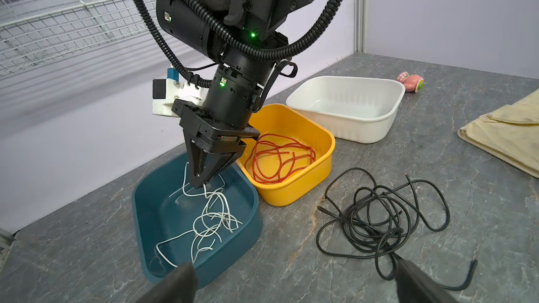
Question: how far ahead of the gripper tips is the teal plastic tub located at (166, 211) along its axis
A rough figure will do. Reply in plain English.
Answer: It's 10 inches.

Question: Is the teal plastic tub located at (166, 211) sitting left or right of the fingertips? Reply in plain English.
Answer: Left, I think.

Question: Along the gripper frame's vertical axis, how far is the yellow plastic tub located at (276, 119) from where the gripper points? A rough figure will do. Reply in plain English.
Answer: Move 2 inches down.

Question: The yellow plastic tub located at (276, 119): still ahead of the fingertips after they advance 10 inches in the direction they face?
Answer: Yes

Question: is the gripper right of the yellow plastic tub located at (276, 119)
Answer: Yes

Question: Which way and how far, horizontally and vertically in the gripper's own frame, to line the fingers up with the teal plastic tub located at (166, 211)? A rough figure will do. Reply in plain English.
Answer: Shift 9 inches left and 7 inches down.

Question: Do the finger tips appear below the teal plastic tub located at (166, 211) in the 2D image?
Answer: Yes.

